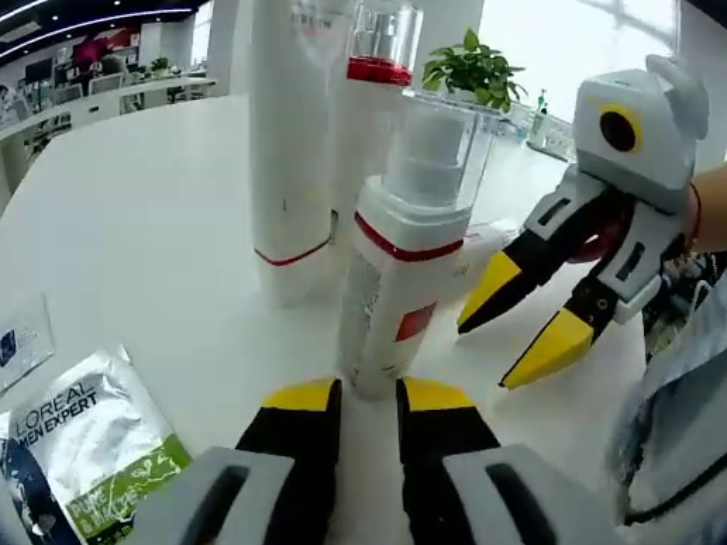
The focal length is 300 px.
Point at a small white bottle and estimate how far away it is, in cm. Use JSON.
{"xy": [412, 217], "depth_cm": 7.5}
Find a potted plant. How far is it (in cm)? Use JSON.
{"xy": [471, 68], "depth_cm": 93.2}
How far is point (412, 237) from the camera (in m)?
0.076
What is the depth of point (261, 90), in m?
0.099
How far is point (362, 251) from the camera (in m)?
0.089
